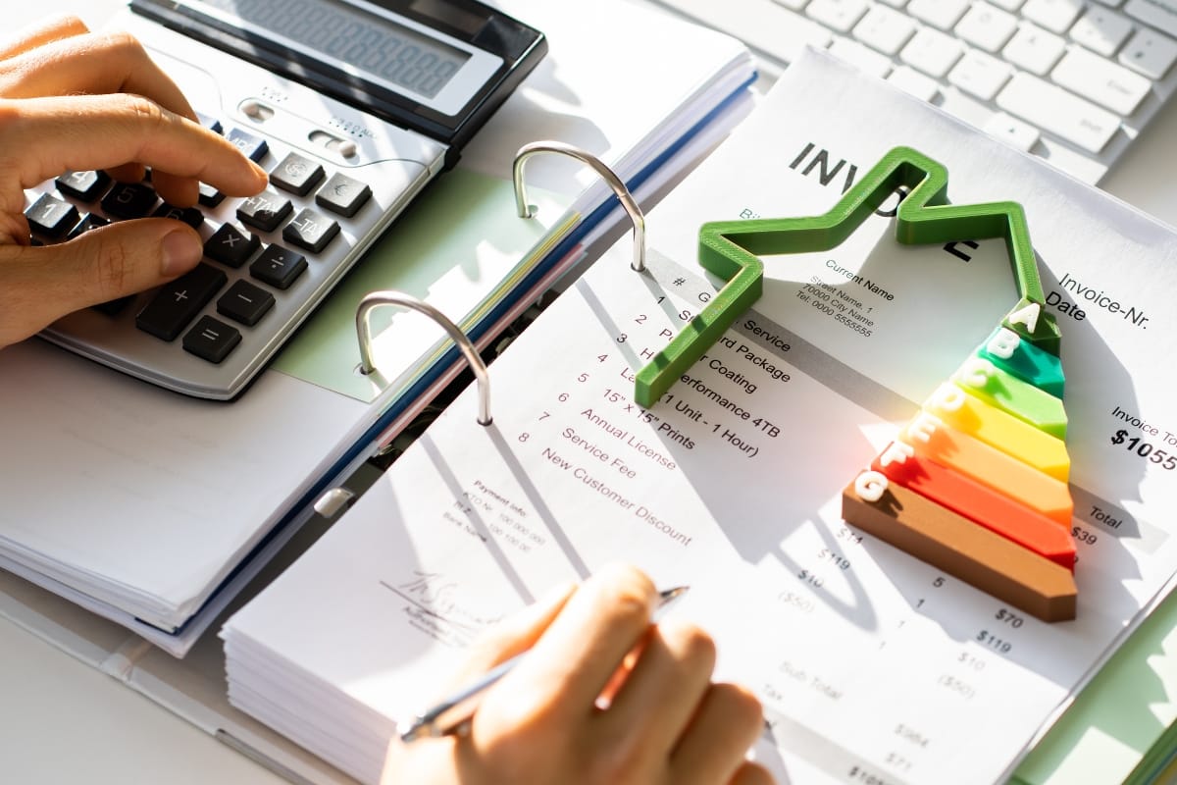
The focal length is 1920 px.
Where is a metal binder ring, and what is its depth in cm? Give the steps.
Position in the image: (434, 317)
Edge pixels: (360, 301), (489, 383)
Apparent size = sqrt((489 - 360)^2 + (383 - 301)^2) = 153 px
Physical size: about 5.2 cm
Distance = focal length * physical size / apparent size = 1920 * 5.2 / 153 = 65.3 cm
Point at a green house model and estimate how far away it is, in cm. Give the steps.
Position in the image: (966, 423)
Edge pixels: (807, 218), (1072, 617)
Apparent size = sqrt((1072 - 807)^2 + (617 - 218)^2) = 479 px
Physical size: about 15.9 cm
Distance = focal length * physical size / apparent size = 1920 * 15.9 / 479 = 63.7 cm
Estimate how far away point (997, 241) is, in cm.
70.4
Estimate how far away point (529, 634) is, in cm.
56.9
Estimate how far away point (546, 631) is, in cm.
56.8
